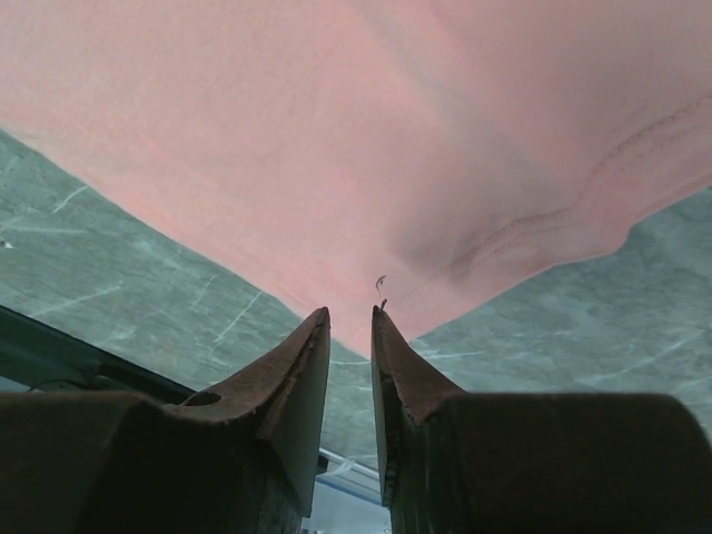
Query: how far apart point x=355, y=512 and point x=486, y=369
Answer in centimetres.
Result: 36.6 cm.
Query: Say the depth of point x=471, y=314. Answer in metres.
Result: 0.201 m.
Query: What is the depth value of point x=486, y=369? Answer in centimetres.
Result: 23.4 cm.
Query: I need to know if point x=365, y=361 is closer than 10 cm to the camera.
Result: Nope.
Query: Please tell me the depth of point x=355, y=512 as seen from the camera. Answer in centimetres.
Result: 50.7 cm.
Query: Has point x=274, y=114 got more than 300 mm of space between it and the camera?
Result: Nope.
